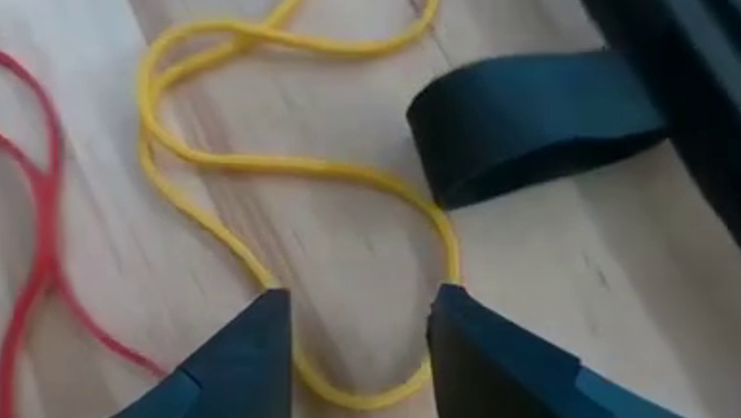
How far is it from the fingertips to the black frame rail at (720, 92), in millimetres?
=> 82 mm
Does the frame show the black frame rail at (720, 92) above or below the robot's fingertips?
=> above
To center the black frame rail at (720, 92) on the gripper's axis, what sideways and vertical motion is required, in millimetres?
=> right: 70 mm and up: 34 mm
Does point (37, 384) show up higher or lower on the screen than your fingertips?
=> lower
